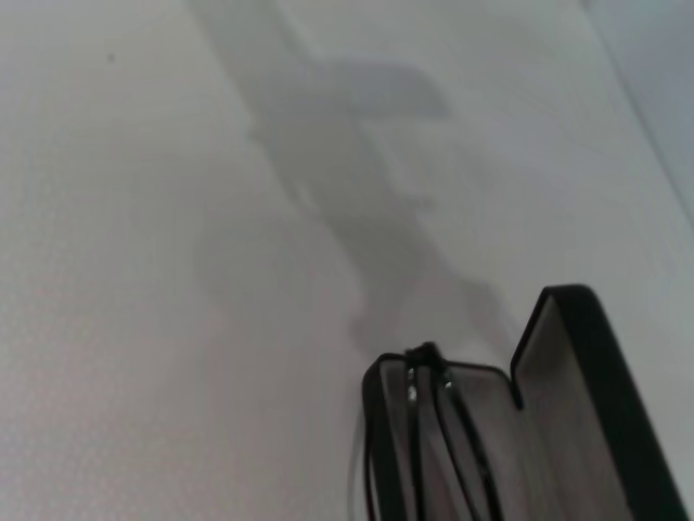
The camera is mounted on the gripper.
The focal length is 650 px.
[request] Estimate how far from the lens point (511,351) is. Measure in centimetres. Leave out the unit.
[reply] 31.5
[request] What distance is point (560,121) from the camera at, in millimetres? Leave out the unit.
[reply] 479
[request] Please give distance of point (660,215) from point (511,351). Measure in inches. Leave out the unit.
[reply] 8.8
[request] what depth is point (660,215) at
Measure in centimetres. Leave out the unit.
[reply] 46.9
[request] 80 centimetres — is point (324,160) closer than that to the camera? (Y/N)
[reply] Y
